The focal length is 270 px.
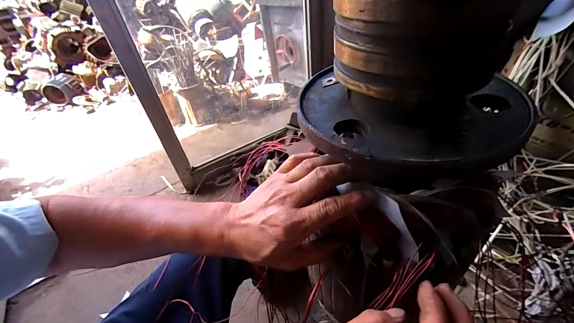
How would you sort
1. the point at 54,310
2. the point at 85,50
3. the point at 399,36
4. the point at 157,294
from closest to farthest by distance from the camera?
the point at 399,36
the point at 157,294
the point at 54,310
the point at 85,50

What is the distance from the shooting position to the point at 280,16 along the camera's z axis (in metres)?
1.407

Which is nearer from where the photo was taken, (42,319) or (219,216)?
(219,216)

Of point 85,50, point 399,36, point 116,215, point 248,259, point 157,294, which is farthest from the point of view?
point 85,50

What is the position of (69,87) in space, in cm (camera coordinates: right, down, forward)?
(-169.0, -57.6, 206.3)

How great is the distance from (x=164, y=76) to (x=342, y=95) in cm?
225.6

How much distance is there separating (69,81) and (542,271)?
2924 millimetres

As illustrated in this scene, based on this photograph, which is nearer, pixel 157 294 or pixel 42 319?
pixel 157 294

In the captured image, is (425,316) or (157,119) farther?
(157,119)

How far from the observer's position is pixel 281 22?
4.719 feet

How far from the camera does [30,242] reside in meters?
0.264

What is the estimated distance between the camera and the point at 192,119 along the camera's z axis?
5.221ft

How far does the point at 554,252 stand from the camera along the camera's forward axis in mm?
751

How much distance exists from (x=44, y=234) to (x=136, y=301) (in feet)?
0.728

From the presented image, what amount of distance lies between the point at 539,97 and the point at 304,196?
954 mm

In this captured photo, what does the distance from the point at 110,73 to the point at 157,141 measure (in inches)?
28.02

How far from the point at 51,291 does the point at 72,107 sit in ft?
5.493

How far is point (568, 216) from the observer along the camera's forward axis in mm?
763

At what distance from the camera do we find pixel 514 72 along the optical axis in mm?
812

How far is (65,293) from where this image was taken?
91.0 centimetres

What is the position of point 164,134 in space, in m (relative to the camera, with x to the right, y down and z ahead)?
(-0.471, -0.104, 1.023)

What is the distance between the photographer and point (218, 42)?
6.766ft

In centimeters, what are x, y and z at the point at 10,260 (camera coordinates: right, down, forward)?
(-26.0, 9.3, 24.9)
